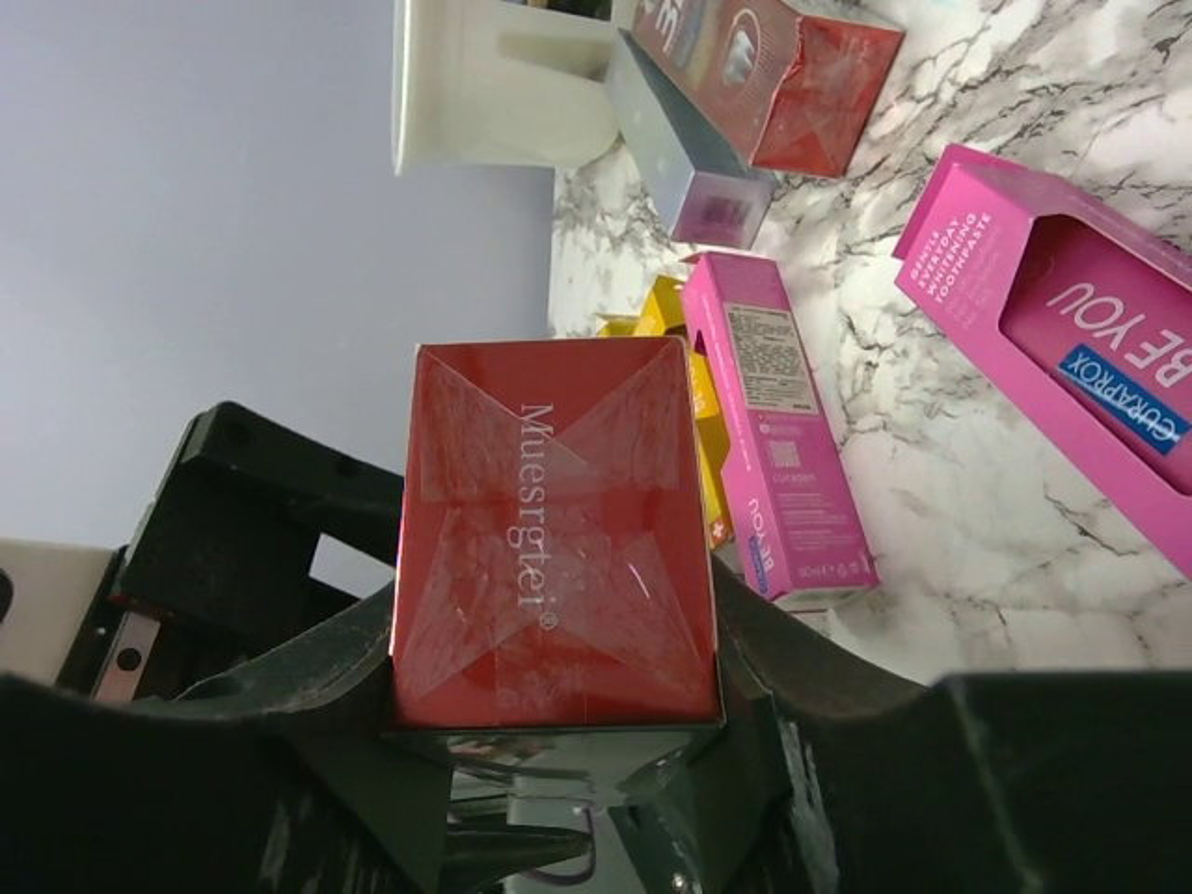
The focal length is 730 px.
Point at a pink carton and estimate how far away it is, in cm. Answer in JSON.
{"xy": [801, 539], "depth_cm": 26.7}
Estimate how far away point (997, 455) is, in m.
0.218
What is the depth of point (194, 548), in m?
0.206
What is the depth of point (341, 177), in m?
0.729
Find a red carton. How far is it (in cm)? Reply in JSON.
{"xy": [785, 73], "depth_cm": 25.9}
